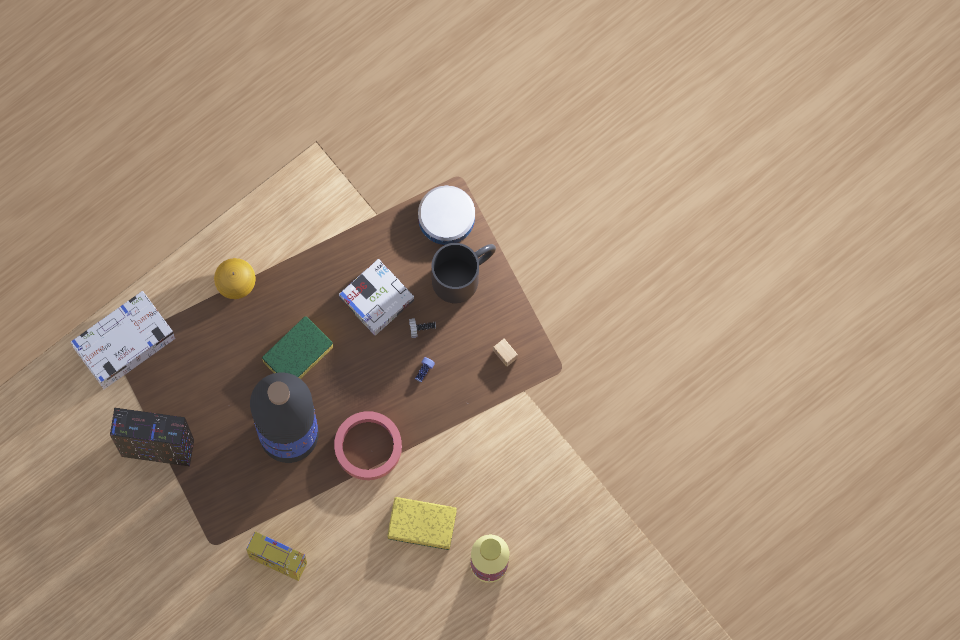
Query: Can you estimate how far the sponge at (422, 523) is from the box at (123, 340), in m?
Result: 0.52 m
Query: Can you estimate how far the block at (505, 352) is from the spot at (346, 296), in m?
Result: 0.25 m
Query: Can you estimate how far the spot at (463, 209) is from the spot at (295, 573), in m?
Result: 0.60 m
